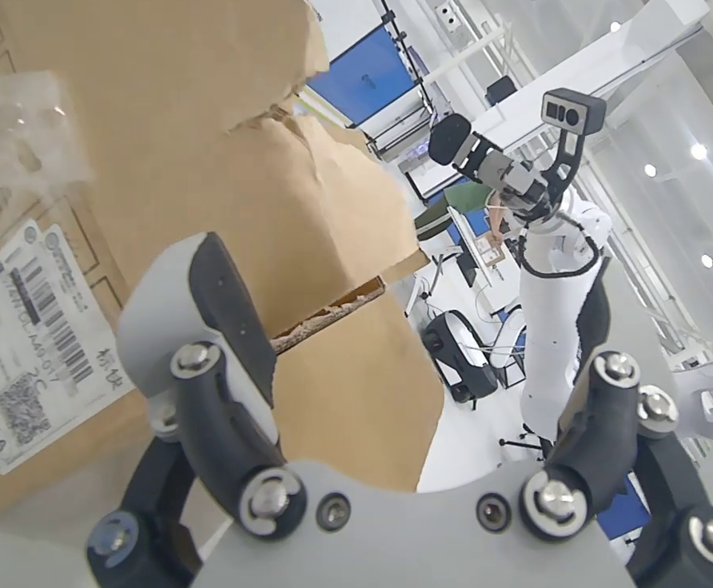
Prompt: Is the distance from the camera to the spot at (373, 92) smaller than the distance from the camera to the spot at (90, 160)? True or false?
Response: False

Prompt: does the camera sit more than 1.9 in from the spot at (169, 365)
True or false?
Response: True

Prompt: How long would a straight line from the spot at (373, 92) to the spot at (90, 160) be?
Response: Roughly 166.8 in

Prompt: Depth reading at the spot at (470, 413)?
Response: Roughly 123.9 in

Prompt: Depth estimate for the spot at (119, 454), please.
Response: Roughly 11.5 in

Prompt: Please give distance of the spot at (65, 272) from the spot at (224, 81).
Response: Roughly 4.0 in

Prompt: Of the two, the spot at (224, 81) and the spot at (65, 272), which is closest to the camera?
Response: The spot at (224, 81)

